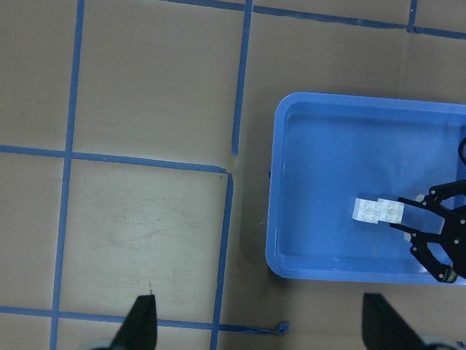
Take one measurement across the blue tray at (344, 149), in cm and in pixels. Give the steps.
Actual size ≈ 26.6 cm
Opposite edges: (361, 281), (373, 98)
Size in pixels = √((373 − 361)² + (281 − 98)²) = 183 px
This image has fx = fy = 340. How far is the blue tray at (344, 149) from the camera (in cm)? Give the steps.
Depth = focal length × actual size / size in pixels = 340 × 26.6 / 183 = 49.4 cm
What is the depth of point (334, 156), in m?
0.510
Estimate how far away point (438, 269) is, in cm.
42.6
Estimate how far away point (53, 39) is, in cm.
48.6
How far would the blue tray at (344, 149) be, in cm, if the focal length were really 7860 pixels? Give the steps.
Depth = focal length × actual size / size in pixels = 7860 × 26.6 / 183 = 1142.5 cm
